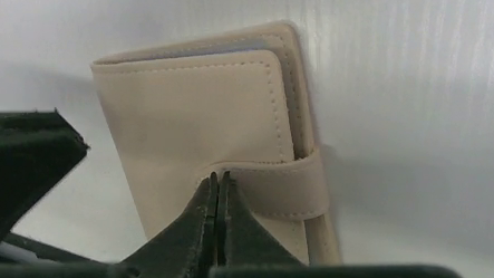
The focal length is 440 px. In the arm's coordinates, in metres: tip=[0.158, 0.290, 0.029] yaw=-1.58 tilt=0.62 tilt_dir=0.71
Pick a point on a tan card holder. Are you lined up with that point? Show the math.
Tan card holder: pixel (200, 107)
Spot straight below the gripper: (243, 166)
Gap right in the picture ≈ -0.010 m
Gap up in the picture ≈ 0.026 m
Picture right, in the arm's axes = (cos(yaw), sin(yaw)) = (cos(-1.58), sin(-1.58)) = (-0.009, -1.000)
Picture up, in the arm's axes = (-sin(yaw), cos(yaw)) = (1.000, -0.009)
Move = gap right * picture right + gap up * picture up = -0.010 * (-0.009, -1.000) + 0.026 * (1.000, -0.009) = (0.026, 0.010) m
Target = tip + move = (0.158, 0.290) + (0.026, 0.010) = (0.184, 0.300) m
Length of the move = sqrt(0.026^2 + 0.010^2) = 0.028 m
Lined up (within 0.02 m)? 0.028 >= 0.02, so no
